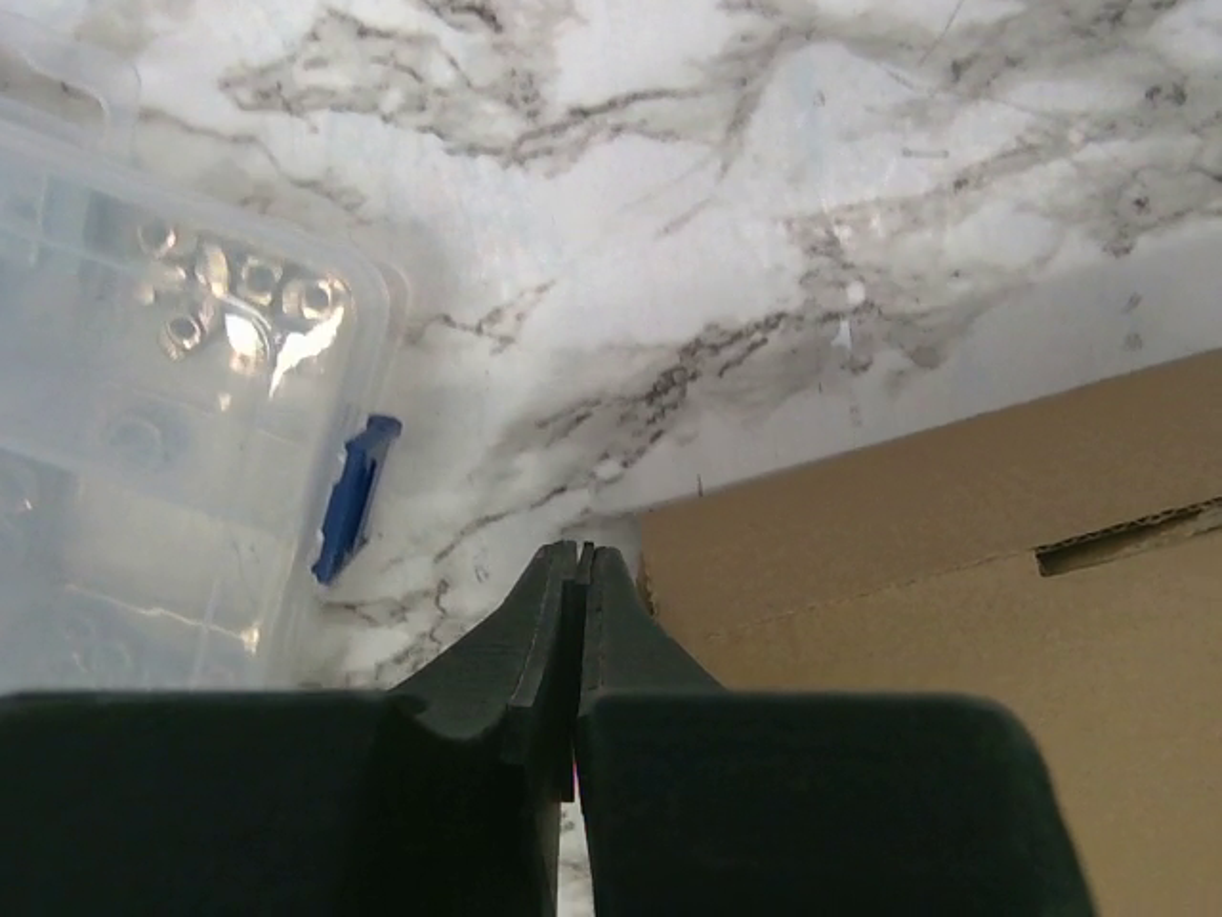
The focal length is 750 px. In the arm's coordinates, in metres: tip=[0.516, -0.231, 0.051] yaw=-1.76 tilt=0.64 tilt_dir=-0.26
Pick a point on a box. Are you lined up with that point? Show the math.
Box: at (1020, 554)
Spot straight below the gripper: (583, 521)
Offset right in the image ≈ 0.065 m
Offset up in the image ≈ 0.015 m, ignoring height (the point only appears below the landing spot because of the viewpoint)
Image right, in the arm's axes = (cos(yaw), sin(yaw)) = (cos(-1.76), sin(-1.76)) = (-0.188, -0.982)
Image up, in the arm's axes = (-sin(yaw), cos(yaw)) = (0.982, -0.188)
Move = offset right * image right + offset up * image up = 0.065 * (-0.188, -0.982) + 0.015 * (0.982, -0.188) = (0.003, -0.067) m
New position = tip + move = (0.516, -0.231) + (0.003, -0.067) = (0.519, -0.298) m
Length of the move = sqrt(0.003^2 + (-0.067)^2) = 0.067 m
Lined up (within 0.02 m)? 0.067 >= 0.02, so no
